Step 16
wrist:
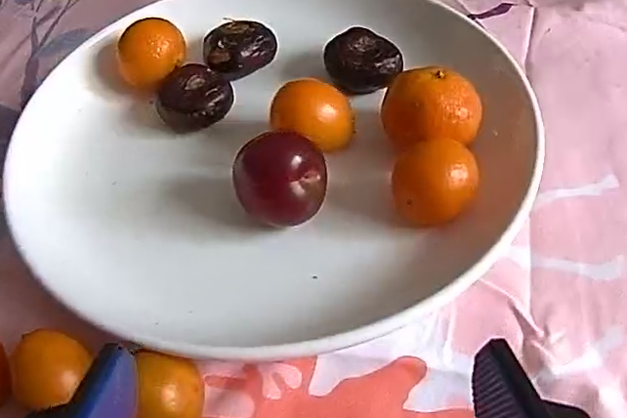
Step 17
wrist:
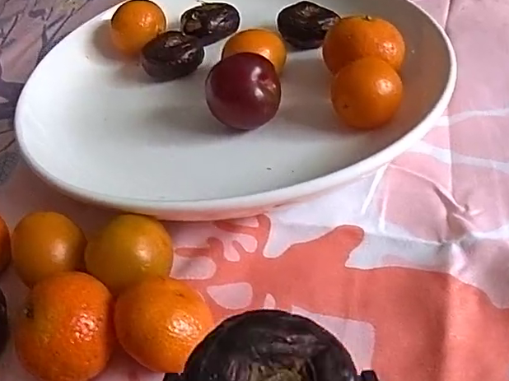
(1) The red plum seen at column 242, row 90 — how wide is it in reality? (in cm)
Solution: 3.9 centimetres
